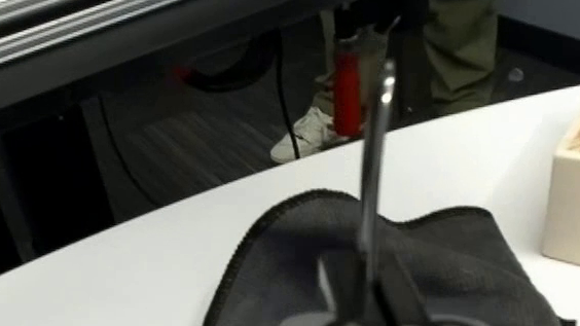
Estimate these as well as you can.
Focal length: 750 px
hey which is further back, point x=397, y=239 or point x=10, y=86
It would be point x=10, y=86.

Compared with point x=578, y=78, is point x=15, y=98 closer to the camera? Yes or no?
Yes.

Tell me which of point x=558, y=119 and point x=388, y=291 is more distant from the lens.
Point x=558, y=119, I'd say.

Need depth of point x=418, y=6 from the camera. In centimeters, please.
The camera is 64.2 centimetres from point x=418, y=6.

